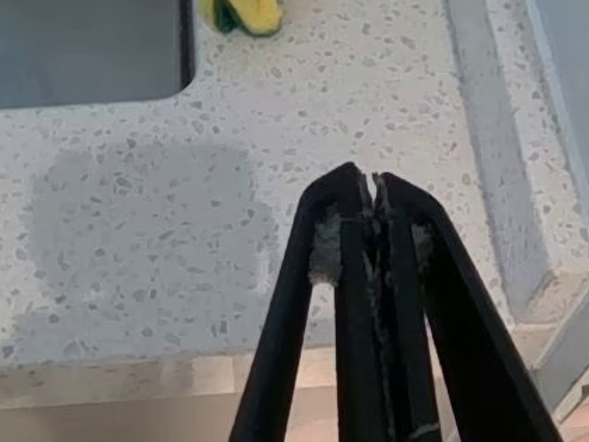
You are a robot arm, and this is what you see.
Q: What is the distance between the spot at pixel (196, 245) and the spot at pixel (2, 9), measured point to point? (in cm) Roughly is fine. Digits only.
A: 40
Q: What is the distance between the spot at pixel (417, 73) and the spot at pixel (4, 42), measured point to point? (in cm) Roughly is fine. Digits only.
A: 37
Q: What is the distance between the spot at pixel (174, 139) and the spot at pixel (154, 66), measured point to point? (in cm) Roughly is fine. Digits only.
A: 29
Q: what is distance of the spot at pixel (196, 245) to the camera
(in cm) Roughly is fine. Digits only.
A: 31
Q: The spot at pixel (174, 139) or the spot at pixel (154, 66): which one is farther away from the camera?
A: spot at pixel (154, 66)
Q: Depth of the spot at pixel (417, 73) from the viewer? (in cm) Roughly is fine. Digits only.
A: 35
